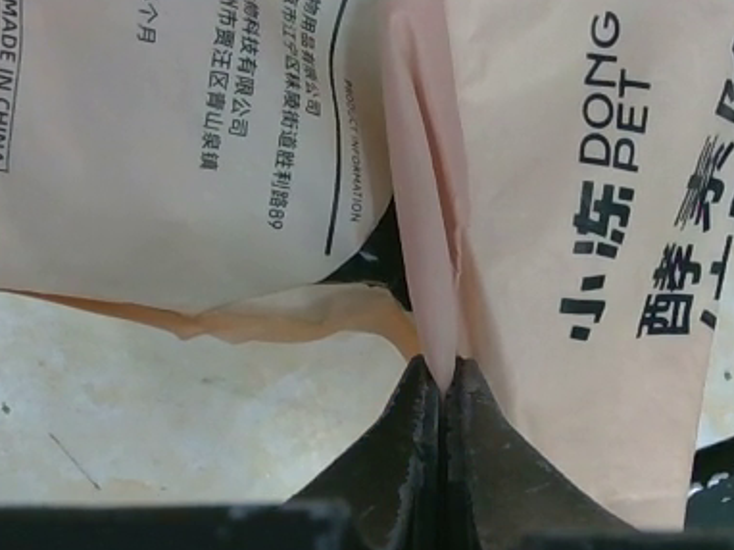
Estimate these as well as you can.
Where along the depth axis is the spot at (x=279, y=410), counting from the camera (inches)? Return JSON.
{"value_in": 8.4}
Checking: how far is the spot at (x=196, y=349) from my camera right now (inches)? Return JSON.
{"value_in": 8.1}
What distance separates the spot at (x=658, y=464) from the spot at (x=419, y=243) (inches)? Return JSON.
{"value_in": 3.4}
